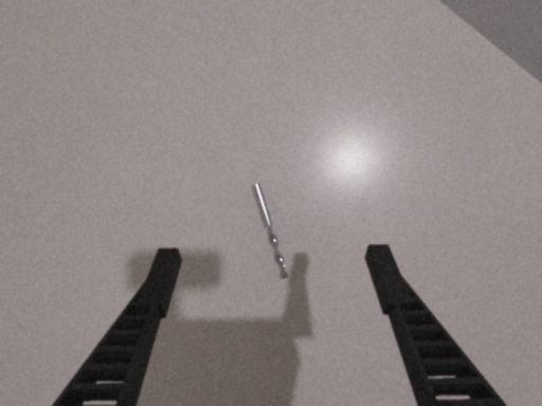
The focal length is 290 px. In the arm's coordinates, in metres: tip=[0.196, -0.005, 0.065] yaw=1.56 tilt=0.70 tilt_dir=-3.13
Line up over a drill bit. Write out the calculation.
Drill bit: pixel (269, 227)
Going straight down, the gripper lands at: (275, 232)
Gap right in the picture ≈ -0.005 m
Gap up in the picture ≈ 0.005 m
Picture right, in the arm's axes = (cos(yaw), sin(yaw)) = (cos(1.56), sin(1.56)) = (0.011, 1.000)
Picture up, in the arm's axes = (-sin(yaw), cos(yaw)) = (-1.000, 0.011)
Move = gap right * picture right + gap up * picture up = -0.005 * (0.011, 1.000) + 0.005 * (-1.000, 0.011) = (-0.005, -0.005) m
Target = tip + move = (0.196, -0.005) + (-0.005, -0.005) = (0.191, -0.010) m
Length of the move = sqrt((-0.005)^2 + (-0.005)^2) = 0.007 m
Lined up before moving (within 0.02 m)? 0.007 < 0.02, so yes
